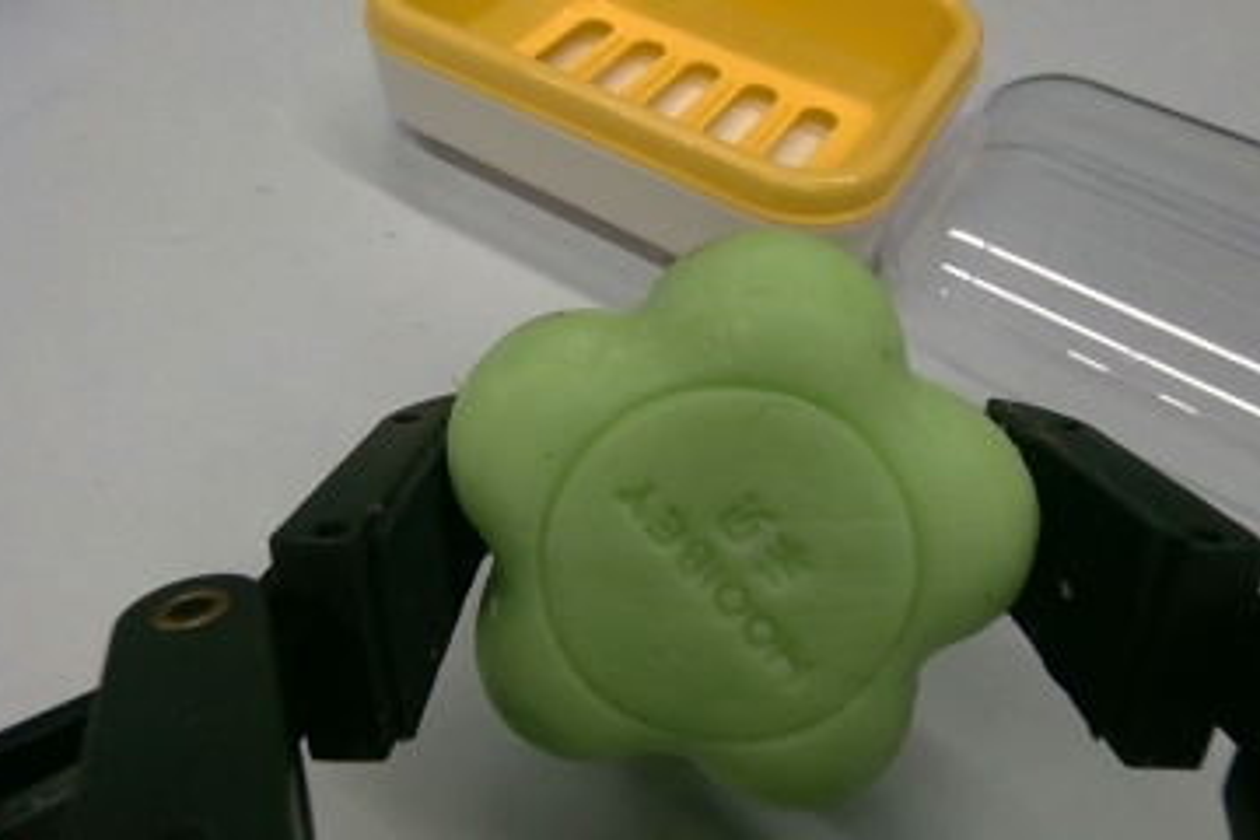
Please work out how wide the green soap is. Give it in centimeters. Format: JSON
=> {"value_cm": 5.1}
What distance is the green soap from the camera at (centimeters)? Format: JSON
=> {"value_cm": 6.8}
